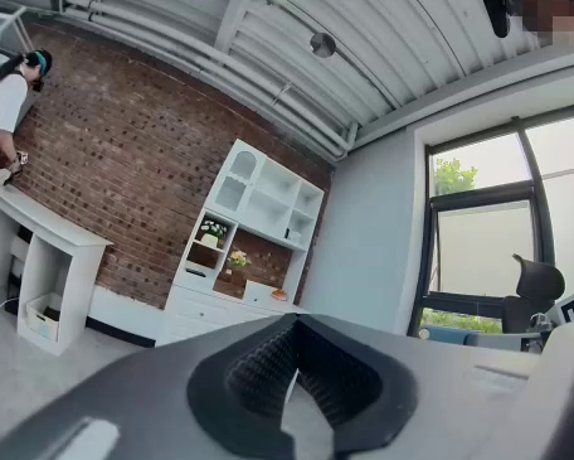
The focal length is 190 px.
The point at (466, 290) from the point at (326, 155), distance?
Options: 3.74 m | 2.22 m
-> 2.22 m
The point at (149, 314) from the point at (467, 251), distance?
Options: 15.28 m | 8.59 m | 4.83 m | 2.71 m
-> 2.71 m
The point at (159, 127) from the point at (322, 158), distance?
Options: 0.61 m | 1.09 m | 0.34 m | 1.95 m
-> 1.95 m
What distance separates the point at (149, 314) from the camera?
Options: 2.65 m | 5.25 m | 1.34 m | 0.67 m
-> 1.34 m
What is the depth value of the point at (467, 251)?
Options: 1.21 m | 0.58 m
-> 1.21 m
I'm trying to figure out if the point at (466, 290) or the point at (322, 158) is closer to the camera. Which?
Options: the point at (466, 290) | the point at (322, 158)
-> the point at (466, 290)
